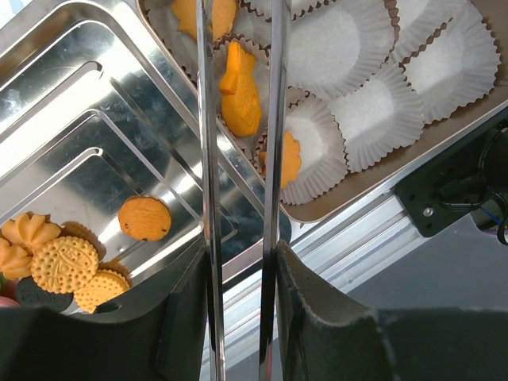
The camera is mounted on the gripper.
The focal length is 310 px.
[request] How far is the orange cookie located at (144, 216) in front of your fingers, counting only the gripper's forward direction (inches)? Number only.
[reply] 3.1
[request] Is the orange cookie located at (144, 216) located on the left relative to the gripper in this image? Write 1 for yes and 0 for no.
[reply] 1
